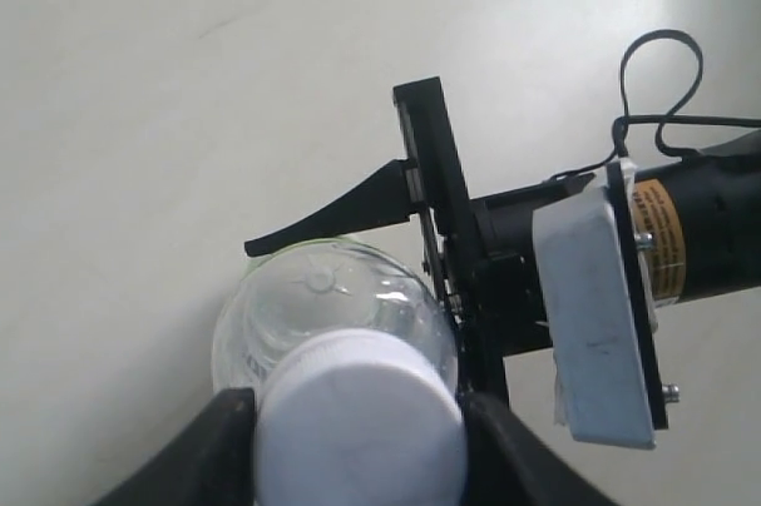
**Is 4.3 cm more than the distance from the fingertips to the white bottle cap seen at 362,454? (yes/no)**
Yes

